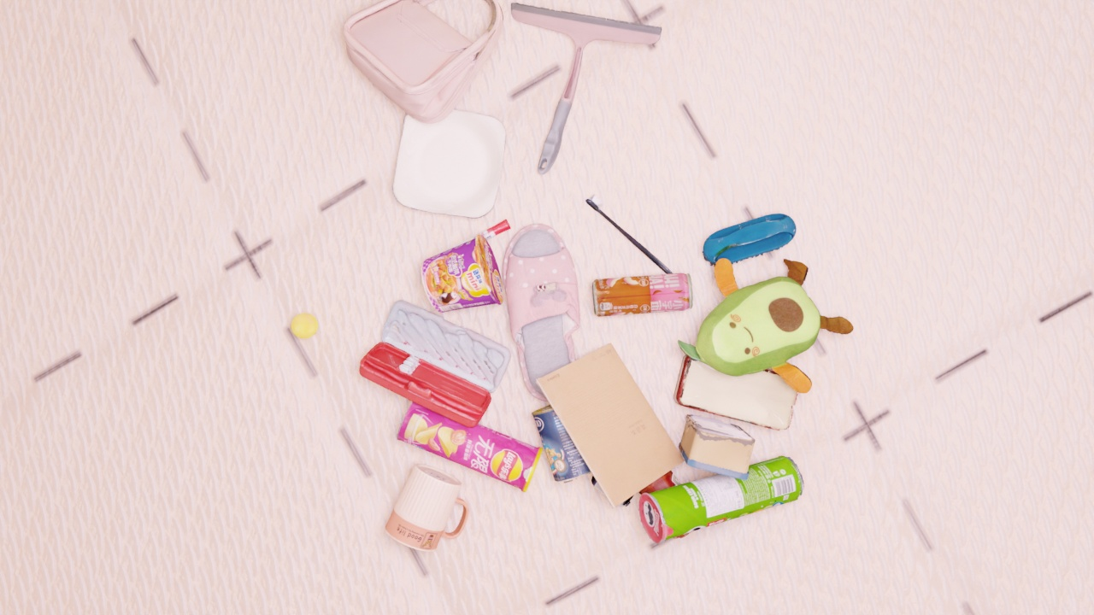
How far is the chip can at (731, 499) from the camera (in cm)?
113.0
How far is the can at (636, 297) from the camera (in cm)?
118.7
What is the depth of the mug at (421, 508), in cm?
118.5
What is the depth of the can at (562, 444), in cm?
117.7
